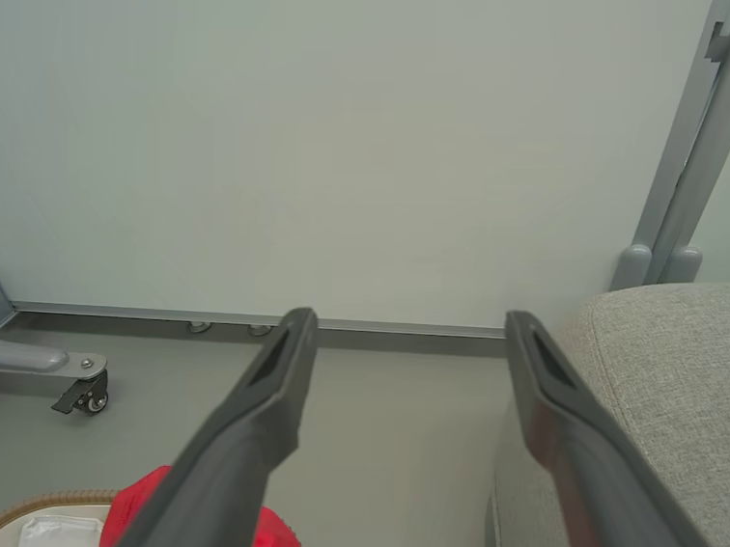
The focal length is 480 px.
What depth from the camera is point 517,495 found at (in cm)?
34.6

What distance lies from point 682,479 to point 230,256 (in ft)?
1.945

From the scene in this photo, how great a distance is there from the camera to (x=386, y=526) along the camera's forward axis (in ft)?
1.762

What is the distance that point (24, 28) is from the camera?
54.2 cm

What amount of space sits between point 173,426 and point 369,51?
551 mm

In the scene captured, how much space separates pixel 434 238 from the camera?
0.629 metres

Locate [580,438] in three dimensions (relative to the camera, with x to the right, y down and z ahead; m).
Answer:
(0.034, 0.026, 0.072)

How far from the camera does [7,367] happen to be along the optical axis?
0.663 metres

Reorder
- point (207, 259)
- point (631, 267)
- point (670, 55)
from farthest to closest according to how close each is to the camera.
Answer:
point (207, 259) → point (631, 267) → point (670, 55)

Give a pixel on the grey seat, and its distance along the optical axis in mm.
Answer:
[722, 402], 245 mm

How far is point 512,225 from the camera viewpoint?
0.605 meters

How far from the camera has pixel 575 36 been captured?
478 millimetres

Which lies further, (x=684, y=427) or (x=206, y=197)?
(x=206, y=197)

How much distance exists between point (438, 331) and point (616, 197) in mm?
308

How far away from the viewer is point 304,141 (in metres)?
0.578

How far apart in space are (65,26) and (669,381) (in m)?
0.670

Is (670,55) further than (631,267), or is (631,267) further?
(631,267)

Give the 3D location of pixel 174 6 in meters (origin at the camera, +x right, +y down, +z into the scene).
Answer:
(-0.201, -0.283, 0.511)
